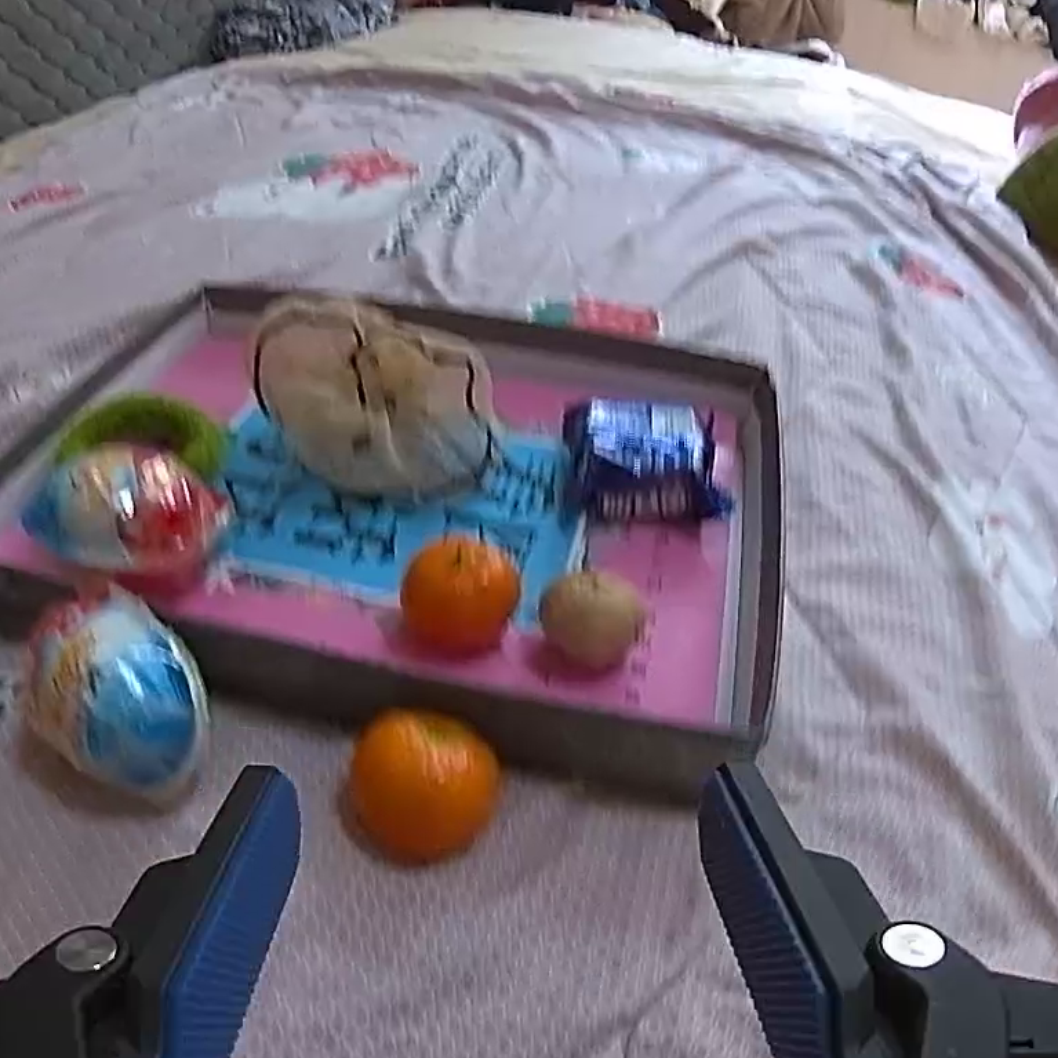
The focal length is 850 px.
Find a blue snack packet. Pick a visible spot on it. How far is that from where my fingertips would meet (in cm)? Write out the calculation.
Where the fingertips would meet: at (512, 796), depth ≈ 12.9 cm
Blue snack packet: at (639, 460), depth ≈ 31.9 cm
Ahead = object depth − fingertip depth = 31.9 − 12.9 = 19.0 cm
Right of the fingertips ≈ 5.0 cm
Down from the fingertips ≈ -7.6 cm
Distance = √(ahead² + right² + down²) = √(19.0² + 5.0² + (-7.6)²) = 21.1 cm
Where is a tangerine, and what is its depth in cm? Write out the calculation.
Location: (425, 777)
Edge pixels: (407, 862), (436, 715)
Span in the image = √((436 − 407)² + (862 − 715)²) = 150 px
Real span ≈ 4.1 cm
Depth = focal length × real span / span in the image = 850 × 4.1 / 150 = 23.2 cm
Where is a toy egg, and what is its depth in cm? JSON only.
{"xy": [117, 695], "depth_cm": 20.2}
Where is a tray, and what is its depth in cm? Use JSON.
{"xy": [624, 720], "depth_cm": 22.5}
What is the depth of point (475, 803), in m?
0.216
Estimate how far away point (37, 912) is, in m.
0.192
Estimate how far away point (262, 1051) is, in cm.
17.5
